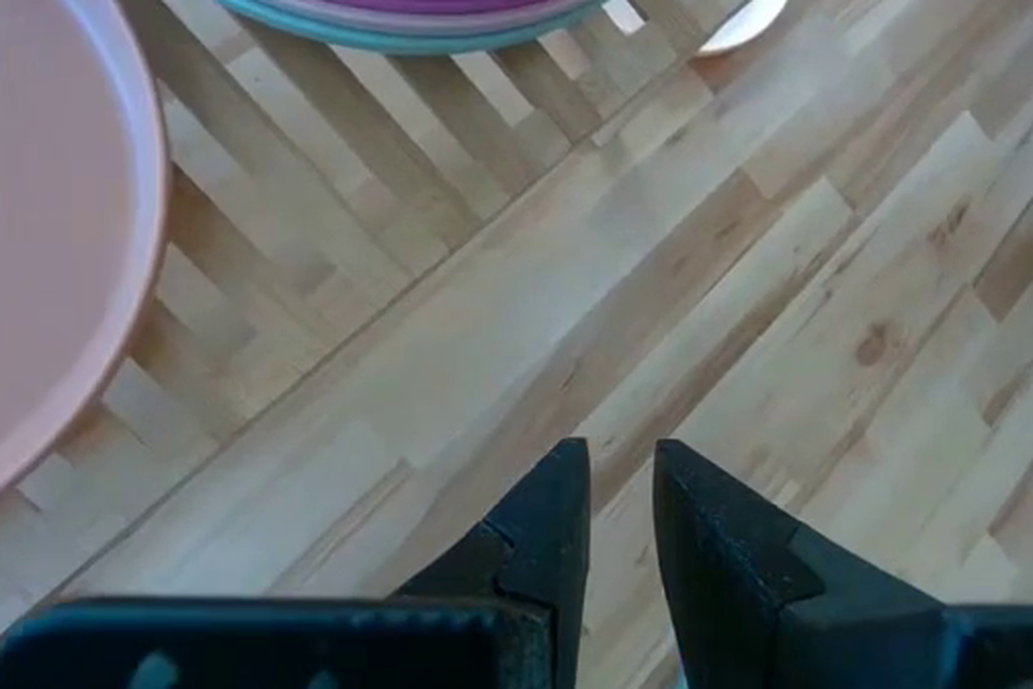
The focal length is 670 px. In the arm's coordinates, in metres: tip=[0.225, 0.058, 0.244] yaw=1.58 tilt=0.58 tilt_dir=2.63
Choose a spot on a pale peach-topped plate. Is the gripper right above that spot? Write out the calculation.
Pale peach-topped plate: pixel (37, 152)
Going straight down, the gripper lands at: (439, 457)
Error right in the picture ≈ -0.122 m
Error up in the picture ≈ 0.078 m
Picture right, in the arm's axes = (cos(yaw), sin(yaw)) = (cos(1.58), sin(1.58)) = (-0.009, 1.000)
Picture up, in the arm's axes = (-sin(yaw), cos(yaw)) = (-1.000, -0.009)
Move = error right · picture right + error up · picture up = -0.122 · (-0.009, 1.000) + 0.078 · (-1.000, -0.009) = (-0.077, -0.123) m
Goal = tip + move = (0.225, 0.058) + (-0.077, -0.123) = (0.148, -0.065) m
Length of the move = √((-0.077)² + (-0.123)²) = 0.145 m
Lined up (within 0.02 m)? 0.145 ≥ 0.02, so no
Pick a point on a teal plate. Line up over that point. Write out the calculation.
Teal plate: pixel (324, 31)
Going straight down, the gripper lands at: (439, 457)
Error right in the picture ≈ -0.055 m
Error up in the picture ≈ 0.107 m
Picture right, in the arm's axes = (cos(yaw), sin(yaw)) = (cos(1.58), sin(1.58)) = (-0.009, 1.000)
Picture up, in the arm's axes = (-sin(yaw), cos(yaw)) = (-1.000, -0.009)
Move = error right · picture right + error up · picture up = -0.055 · (-0.009, 1.000) + 0.107 · (-1.000, -0.009) = (-0.107, -0.056) m
Goal = tip + move = (0.225, 0.058) + (-0.107, -0.056) = (0.118, 0.002) m
Length of the move = √((-0.107)² + (-0.056)²) = 0.121 m
Lined up to begin with (within 0.02 m)? 0.121 ≥ 0.02, so no
